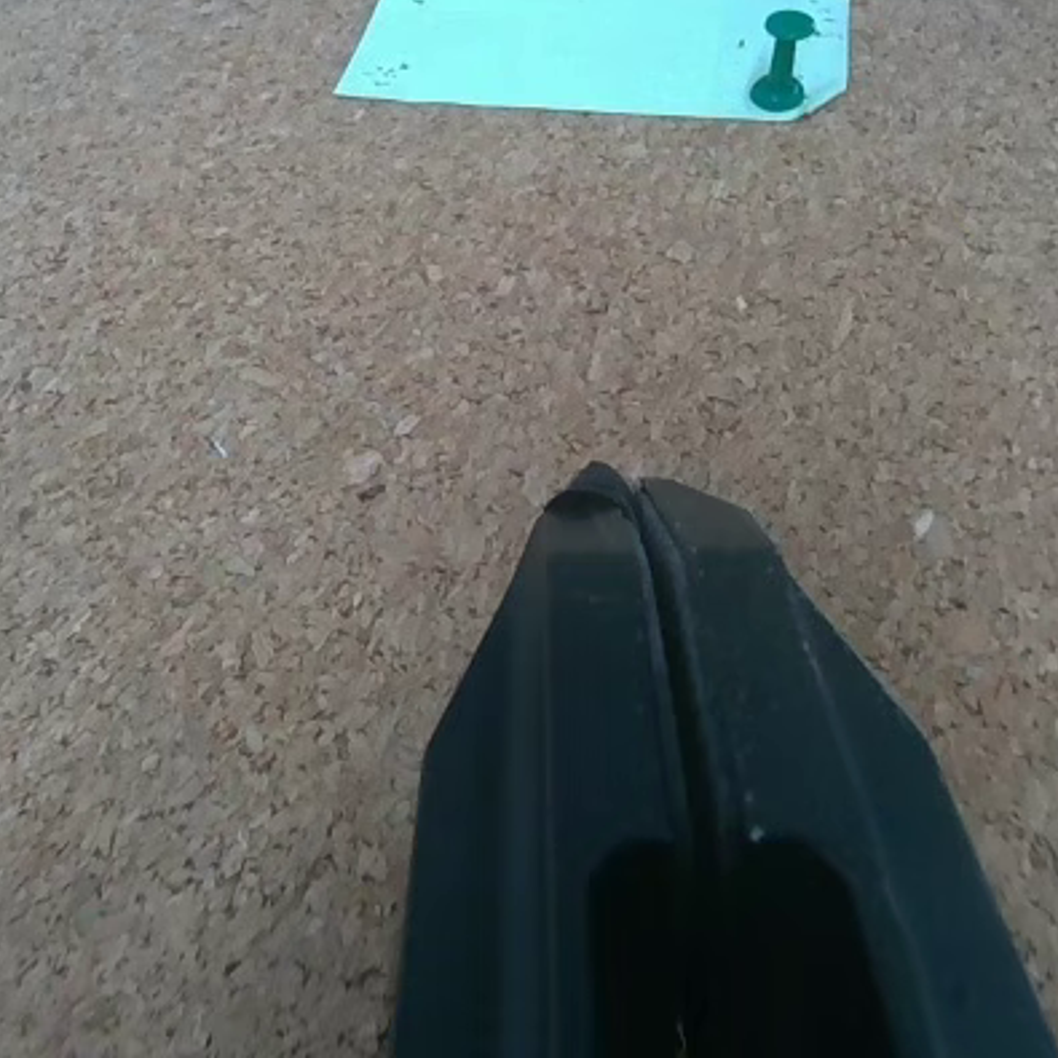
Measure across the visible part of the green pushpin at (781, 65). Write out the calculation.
Actual size ≈ 1.4 cm
Edges: (775, 110), (790, 12)
Size in the image = √((790 − 775)² + (110 − 12)²) = 99 px
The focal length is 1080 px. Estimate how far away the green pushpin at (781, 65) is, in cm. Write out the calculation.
Distance = focal length × actual size ÷ size in the image = 1080 × 1.4 ÷ 99 = 15.3 cm
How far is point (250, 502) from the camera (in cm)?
11.6
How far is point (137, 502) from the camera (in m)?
0.118
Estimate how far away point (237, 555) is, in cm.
11.2
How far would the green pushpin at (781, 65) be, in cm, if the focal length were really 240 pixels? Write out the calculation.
Distance = focal length × actual size ÷ size in the image = 240 × 1.4 ÷ 99 = 3.4 cm
